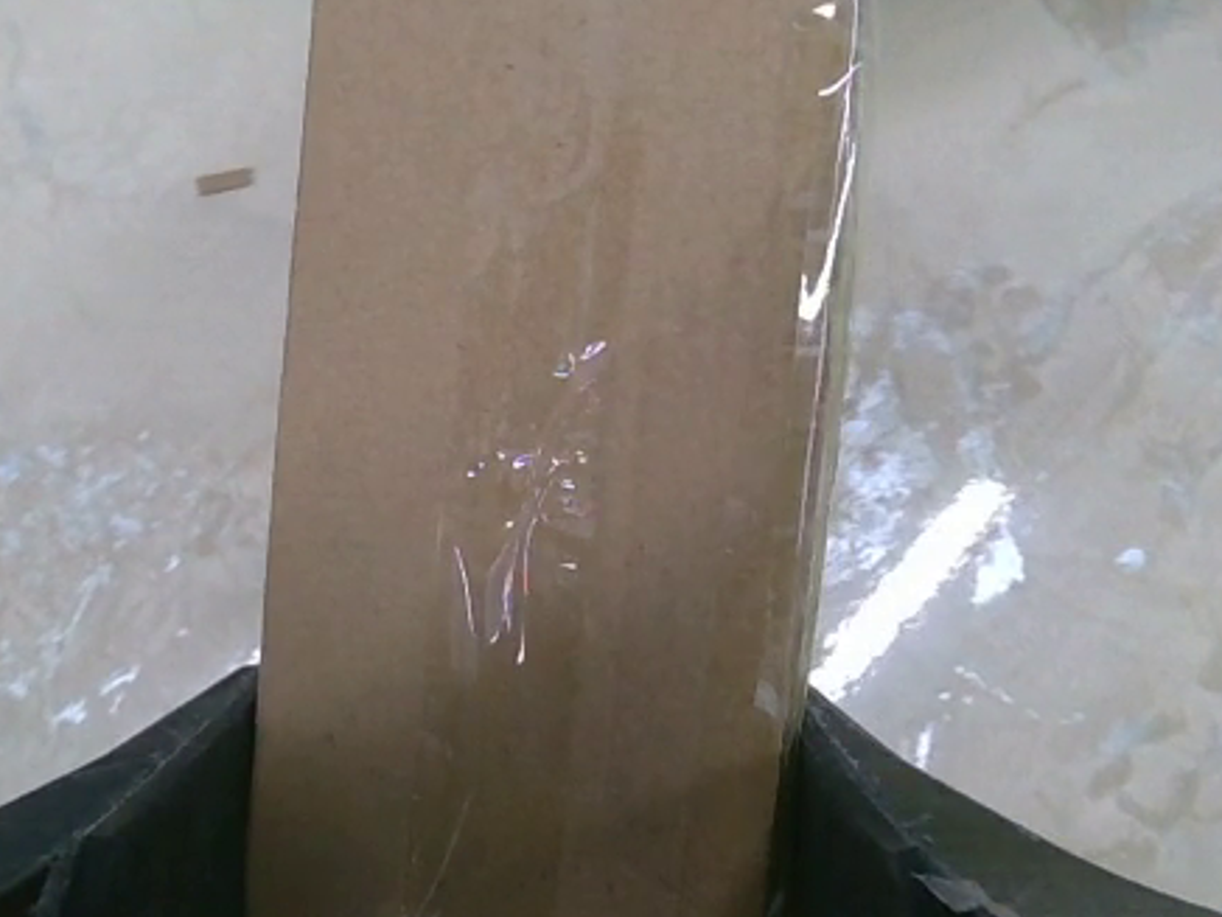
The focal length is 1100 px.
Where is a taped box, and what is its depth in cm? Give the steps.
Location: (573, 267)
Endpoints: (278, 479), (823, 519)
Span in pixels = sqrt((823 - 278)^2 + (519 - 479)^2) = 546 px
True span: about 6.0 cm
Distance from the camera = focal length * true span / span in pixels = 1100 * 6.0 / 546 = 12.1 cm
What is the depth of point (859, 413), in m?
0.363
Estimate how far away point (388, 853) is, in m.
0.121
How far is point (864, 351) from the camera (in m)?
0.365
